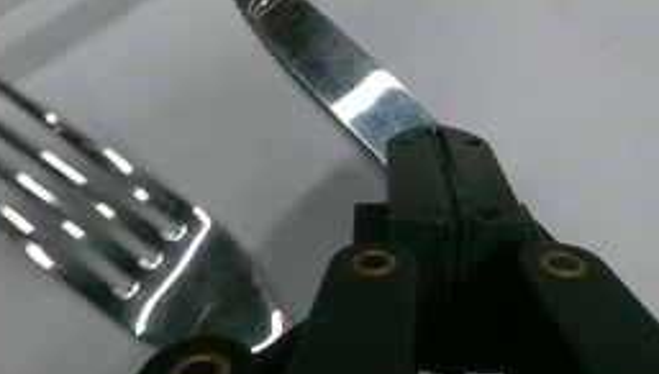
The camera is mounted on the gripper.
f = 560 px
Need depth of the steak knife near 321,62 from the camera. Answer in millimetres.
113

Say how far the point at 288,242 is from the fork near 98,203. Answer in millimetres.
38

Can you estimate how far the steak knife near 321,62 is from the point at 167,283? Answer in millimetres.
52

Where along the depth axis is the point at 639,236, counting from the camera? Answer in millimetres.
114

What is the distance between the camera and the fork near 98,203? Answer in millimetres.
116

